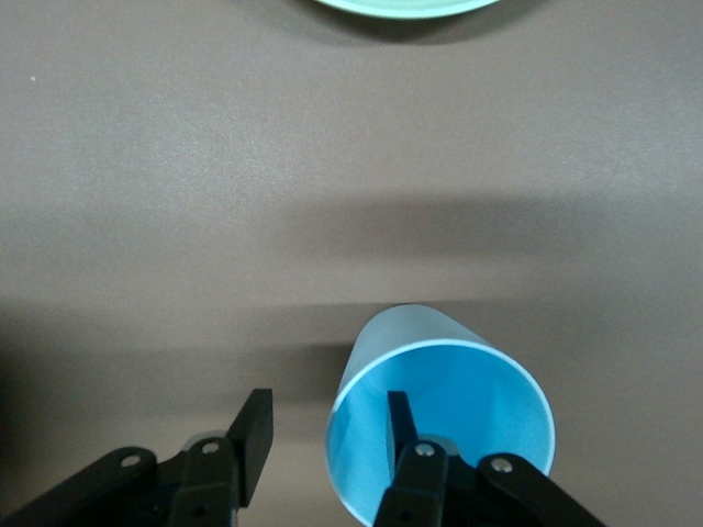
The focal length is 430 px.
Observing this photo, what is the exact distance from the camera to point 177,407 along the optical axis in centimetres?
22.8

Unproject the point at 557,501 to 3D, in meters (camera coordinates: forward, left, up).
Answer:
(0.094, -0.045, -0.052)

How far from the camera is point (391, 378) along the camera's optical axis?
0.224 m

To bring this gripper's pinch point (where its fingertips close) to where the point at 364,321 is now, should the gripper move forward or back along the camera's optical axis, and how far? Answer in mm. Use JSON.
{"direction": "forward", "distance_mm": 56}

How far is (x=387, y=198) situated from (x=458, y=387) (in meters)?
0.099

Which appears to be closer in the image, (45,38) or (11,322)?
(45,38)

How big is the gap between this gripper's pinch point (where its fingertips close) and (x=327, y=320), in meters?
0.066

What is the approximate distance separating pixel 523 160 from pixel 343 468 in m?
0.160

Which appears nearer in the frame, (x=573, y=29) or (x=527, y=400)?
(x=527, y=400)

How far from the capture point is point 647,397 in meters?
0.228

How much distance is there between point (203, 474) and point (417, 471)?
5.2 cm

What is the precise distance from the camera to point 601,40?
0.196 meters

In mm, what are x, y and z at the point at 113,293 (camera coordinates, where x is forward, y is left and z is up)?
(217, 124, -13)

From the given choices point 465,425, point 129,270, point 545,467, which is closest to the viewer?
point 545,467

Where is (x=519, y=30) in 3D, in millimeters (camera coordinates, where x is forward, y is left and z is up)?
(195, -76, 110)

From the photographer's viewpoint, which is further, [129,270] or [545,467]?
[129,270]

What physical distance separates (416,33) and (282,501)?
0.831 feet

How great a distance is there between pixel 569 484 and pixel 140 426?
0.788ft

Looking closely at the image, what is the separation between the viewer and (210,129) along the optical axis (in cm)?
20.3

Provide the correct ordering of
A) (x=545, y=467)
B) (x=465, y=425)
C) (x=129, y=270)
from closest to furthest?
(x=545, y=467) → (x=465, y=425) → (x=129, y=270)

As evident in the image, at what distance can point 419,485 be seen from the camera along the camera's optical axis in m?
0.096

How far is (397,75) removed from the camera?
19.9cm

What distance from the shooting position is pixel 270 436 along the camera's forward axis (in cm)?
16.1

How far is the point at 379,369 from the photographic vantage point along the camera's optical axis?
0.733 ft

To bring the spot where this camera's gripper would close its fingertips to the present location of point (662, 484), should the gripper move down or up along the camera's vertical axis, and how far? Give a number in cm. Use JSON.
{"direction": "down", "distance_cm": 5.9}

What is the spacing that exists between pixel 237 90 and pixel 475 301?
0.155 m

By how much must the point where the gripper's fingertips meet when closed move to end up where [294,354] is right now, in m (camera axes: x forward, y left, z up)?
(0.059, 0.021, 0.017)
